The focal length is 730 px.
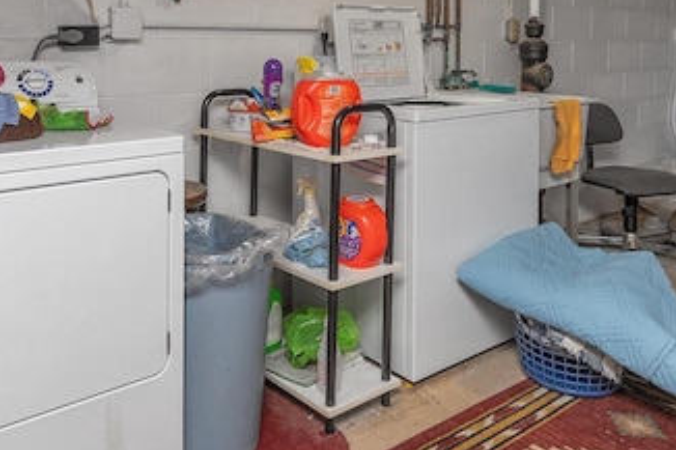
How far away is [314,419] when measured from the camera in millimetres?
2281

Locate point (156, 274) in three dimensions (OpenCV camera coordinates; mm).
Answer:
(-420, 114, 1659)

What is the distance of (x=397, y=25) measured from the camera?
10.3ft

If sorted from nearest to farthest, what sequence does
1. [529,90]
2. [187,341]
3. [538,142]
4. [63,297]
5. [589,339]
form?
1. [63,297]
2. [187,341]
3. [589,339]
4. [538,142]
5. [529,90]

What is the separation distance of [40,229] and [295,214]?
1350mm

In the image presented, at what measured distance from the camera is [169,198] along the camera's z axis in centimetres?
166

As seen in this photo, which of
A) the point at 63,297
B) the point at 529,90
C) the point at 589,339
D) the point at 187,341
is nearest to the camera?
the point at 63,297

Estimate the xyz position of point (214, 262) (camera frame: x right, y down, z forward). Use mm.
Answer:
(-316, 93, 1842)

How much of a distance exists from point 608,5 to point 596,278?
2.83 m

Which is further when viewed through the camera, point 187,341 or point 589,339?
point 589,339

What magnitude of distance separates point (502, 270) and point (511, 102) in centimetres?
61

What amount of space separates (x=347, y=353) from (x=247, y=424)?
58 cm

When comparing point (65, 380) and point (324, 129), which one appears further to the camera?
point (324, 129)

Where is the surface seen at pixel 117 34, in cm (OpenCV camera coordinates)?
(-76, -66, 242)

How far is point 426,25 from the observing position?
3.52 metres

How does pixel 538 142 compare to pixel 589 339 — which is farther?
pixel 538 142

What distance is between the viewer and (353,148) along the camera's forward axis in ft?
7.11

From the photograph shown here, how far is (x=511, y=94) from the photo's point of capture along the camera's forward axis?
3.36 m

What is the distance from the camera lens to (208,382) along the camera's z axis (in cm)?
190

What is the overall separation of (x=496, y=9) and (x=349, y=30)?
4.19ft

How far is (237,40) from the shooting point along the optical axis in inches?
111

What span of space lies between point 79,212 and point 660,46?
477 cm

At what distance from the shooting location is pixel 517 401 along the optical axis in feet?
8.08
